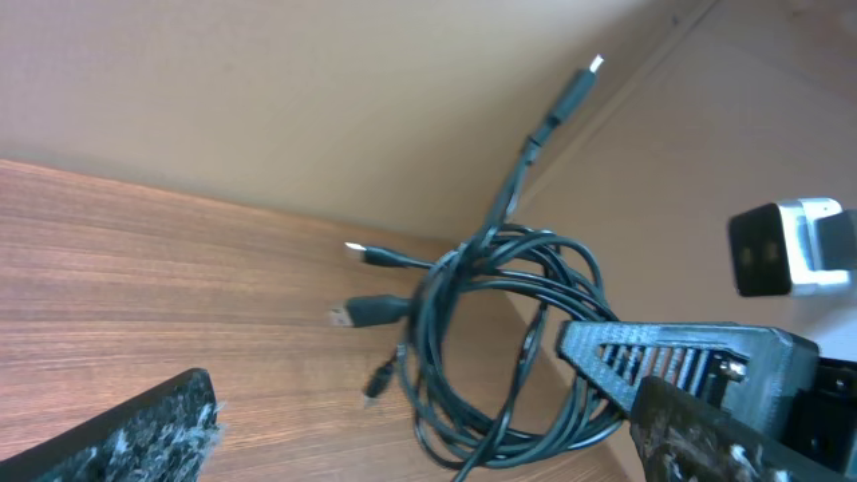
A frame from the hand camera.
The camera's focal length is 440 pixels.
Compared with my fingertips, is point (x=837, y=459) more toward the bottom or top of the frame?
bottom
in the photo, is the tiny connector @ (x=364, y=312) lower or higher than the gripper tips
higher
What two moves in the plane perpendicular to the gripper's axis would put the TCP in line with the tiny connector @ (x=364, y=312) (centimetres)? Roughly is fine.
3 centimetres to the left, then 6 centimetres down
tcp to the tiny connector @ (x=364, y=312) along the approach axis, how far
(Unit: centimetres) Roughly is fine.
around 11 centimetres
